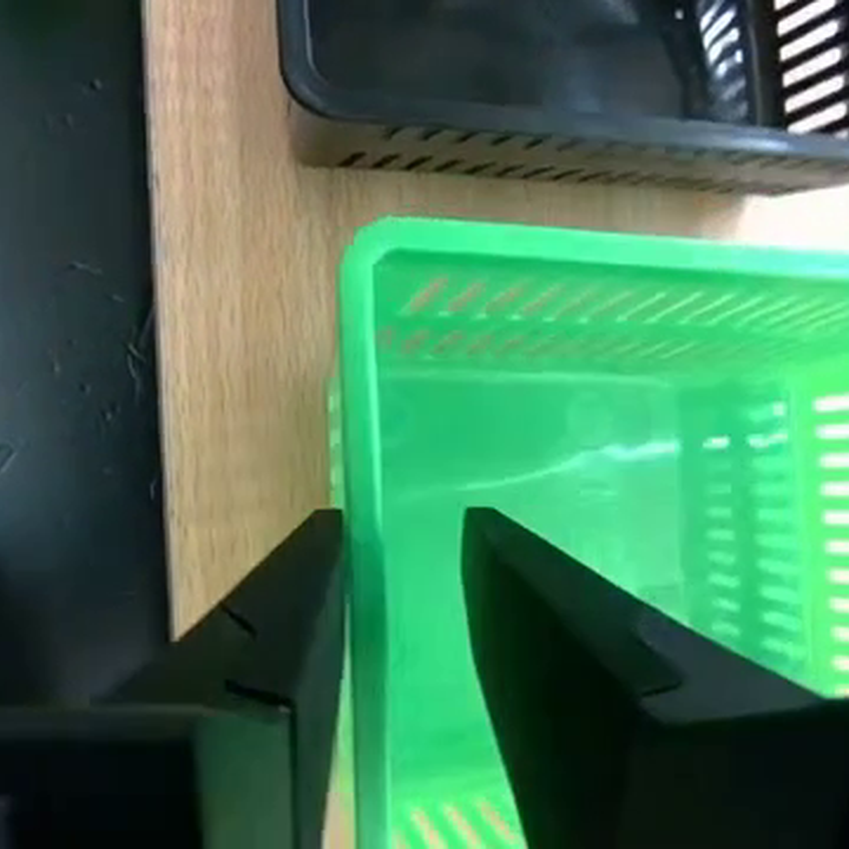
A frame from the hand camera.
Q: how far left-right is the green basket near (708, 449) relative to the hand
(a) left: 3 in
(b) right: 3 in
A: b
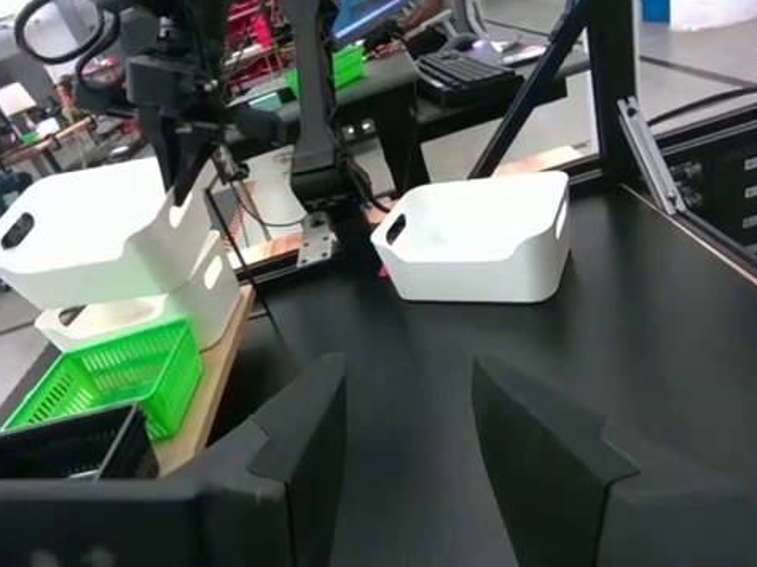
Q: how far left-right is the black basket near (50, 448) relative to the hand
(a) left: 10 in
(b) right: 10 in
A: a
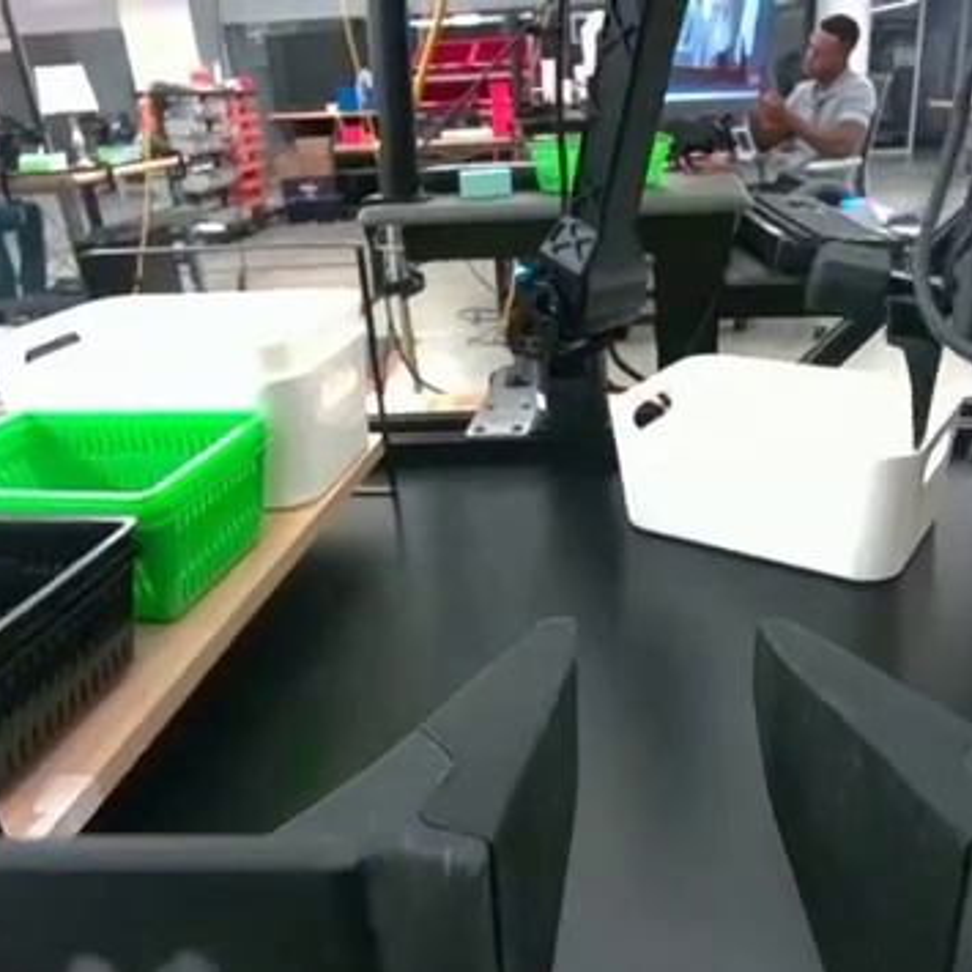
Q: how far left-right is the loose white basket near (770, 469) relative to the hand
(a) right: 4 in
(b) left: 4 in
A: a
